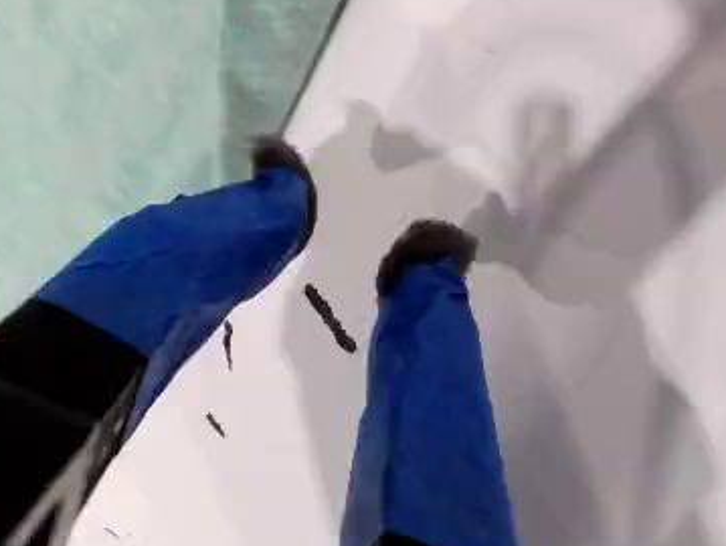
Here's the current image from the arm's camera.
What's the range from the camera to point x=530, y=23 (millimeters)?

~168 mm

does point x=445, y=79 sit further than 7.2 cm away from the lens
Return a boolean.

true

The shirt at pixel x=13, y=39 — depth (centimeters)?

~22.9 cm

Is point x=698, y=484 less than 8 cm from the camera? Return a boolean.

false

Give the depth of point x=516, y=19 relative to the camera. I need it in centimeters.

~16.9 cm

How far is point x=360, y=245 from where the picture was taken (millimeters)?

~191 mm

